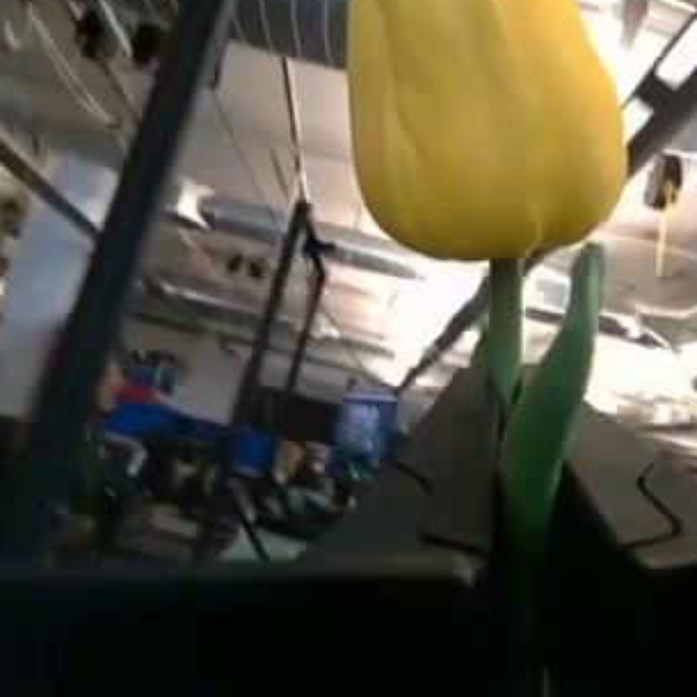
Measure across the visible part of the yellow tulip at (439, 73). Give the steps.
Actual size ~ 3.2 cm
Edges: (348, 79), (601, 63)
Size in pixels = sqrt((601 - 348)**2 + (79 - 63)**2) = 254 px
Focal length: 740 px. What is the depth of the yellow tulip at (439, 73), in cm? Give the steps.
Depth = focal length * actual size / size in pixels = 740 * 3.2 / 254 = 9.3 cm
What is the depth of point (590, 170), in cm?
8.9
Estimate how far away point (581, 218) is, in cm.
9.0
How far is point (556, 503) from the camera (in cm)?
7.5
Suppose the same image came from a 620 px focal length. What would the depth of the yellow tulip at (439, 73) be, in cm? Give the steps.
Depth = focal length * actual size / size in pixels = 620 * 3.2 / 254 = 7.8 cm
